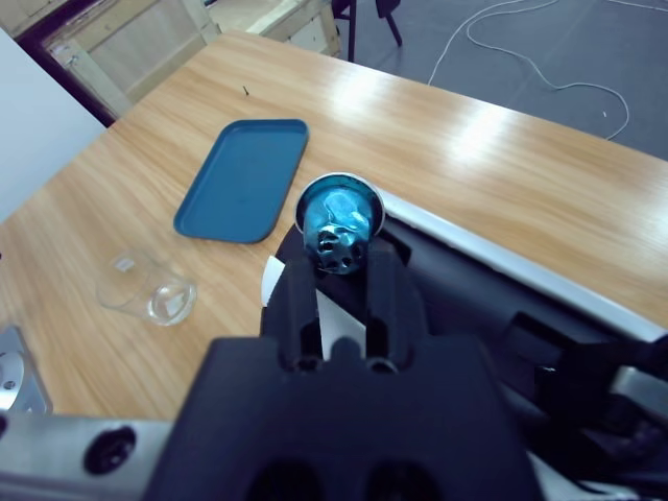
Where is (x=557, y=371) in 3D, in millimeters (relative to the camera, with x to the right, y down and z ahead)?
(69, 34, 98)

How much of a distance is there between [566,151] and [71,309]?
0.723m

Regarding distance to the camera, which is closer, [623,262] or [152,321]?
[623,262]

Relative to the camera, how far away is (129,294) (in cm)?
44.3

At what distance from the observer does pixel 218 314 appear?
1.302 ft

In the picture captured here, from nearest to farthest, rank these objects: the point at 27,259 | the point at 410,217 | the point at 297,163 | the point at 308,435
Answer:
the point at 308,435 → the point at 410,217 → the point at 297,163 → the point at 27,259

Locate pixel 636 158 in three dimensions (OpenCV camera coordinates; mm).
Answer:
(352, -128, 362)

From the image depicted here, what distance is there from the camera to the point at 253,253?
0.429m

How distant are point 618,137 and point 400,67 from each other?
3.657ft

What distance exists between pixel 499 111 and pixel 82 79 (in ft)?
3.185

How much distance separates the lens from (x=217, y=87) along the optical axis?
2.103 feet

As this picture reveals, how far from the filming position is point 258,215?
45.4cm

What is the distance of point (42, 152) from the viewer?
64.0 cm

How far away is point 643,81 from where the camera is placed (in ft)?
4.359

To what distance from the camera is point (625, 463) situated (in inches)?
3.13

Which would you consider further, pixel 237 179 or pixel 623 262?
pixel 237 179

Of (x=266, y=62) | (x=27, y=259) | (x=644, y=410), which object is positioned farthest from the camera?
(x=266, y=62)

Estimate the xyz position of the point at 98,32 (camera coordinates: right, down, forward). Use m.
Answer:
(-0.602, -0.573, 0.736)

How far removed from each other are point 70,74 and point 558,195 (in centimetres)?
107.8

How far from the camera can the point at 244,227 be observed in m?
0.450

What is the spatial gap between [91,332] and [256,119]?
41.7 centimetres

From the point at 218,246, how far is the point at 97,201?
302 mm

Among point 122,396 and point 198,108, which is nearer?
point 122,396
